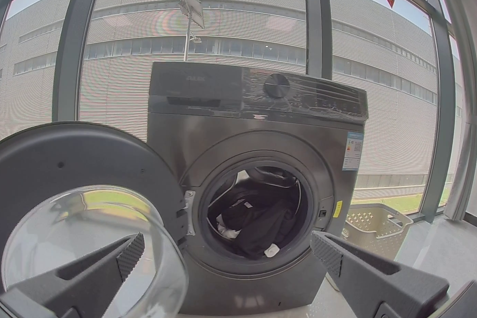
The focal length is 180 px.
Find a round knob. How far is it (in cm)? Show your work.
Pixel: (277, 86)
Endpoints: (268, 77), (286, 95)
Size in pixels = sqrt((286 - 268)^2 + (95 - 77)^2) = 25 px
Physical size: about 5.9 cm
Distance = focal length * physical size / size in pixels = 180 * 5.9 / 25 = 42.5 cm
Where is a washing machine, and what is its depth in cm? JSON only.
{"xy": [271, 134], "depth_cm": 41.6}
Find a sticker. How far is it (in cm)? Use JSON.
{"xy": [355, 138], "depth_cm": 43.3}
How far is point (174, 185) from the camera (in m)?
0.351
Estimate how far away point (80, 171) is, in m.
0.190
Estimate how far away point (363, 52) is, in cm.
87.5
